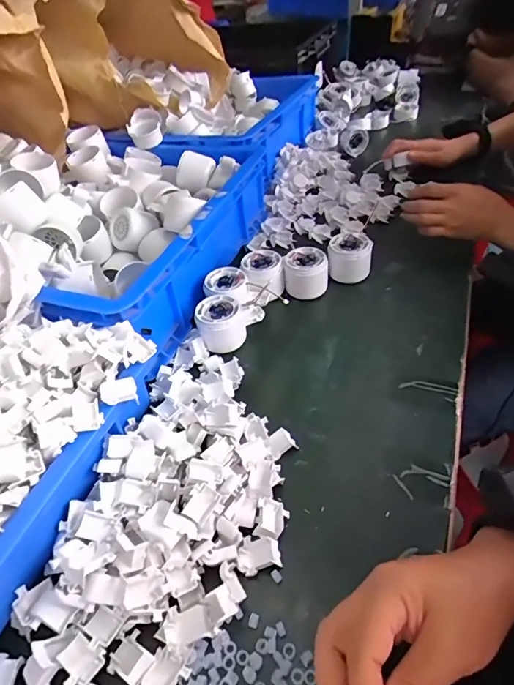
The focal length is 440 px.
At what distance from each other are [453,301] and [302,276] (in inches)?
7.84

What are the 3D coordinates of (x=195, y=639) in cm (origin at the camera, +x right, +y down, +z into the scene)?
(-4.4, 21.3, 31.3)

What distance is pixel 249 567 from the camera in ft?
1.149

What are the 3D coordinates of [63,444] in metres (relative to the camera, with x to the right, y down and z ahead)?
(-0.156, 0.082, 0.351)

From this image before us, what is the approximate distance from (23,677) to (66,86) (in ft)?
2.918

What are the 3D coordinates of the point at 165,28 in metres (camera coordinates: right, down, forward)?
(-0.197, -0.673, 0.931)

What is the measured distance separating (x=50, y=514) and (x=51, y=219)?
1.151 ft

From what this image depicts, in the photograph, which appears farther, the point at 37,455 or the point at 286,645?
the point at 37,455

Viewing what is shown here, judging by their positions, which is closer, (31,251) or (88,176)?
(31,251)

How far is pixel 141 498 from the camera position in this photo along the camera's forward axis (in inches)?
15.03

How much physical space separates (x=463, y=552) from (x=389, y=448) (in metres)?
0.142

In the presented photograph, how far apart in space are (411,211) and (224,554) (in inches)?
21.30

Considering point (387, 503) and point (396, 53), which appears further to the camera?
point (396, 53)

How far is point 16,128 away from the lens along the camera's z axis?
0.828 m

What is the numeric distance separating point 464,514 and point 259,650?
2.824ft

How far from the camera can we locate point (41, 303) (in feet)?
1.478

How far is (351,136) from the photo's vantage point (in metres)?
0.915

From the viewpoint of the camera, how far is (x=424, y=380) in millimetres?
478

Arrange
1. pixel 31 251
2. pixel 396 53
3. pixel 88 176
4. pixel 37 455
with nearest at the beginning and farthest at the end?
pixel 37 455
pixel 31 251
pixel 88 176
pixel 396 53

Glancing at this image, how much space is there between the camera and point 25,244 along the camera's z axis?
468 mm

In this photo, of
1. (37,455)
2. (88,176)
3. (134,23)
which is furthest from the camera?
(134,23)

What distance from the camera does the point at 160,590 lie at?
32.9 cm

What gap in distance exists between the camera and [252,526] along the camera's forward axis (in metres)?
0.369
